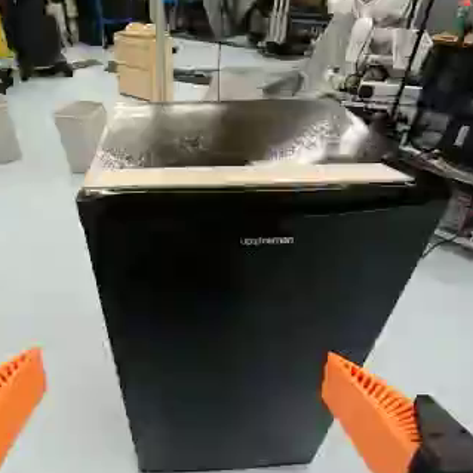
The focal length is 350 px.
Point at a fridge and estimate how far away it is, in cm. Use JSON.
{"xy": [224, 328], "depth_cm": 57.7}
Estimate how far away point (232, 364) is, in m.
0.642
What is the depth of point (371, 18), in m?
2.041
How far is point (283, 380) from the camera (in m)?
0.684
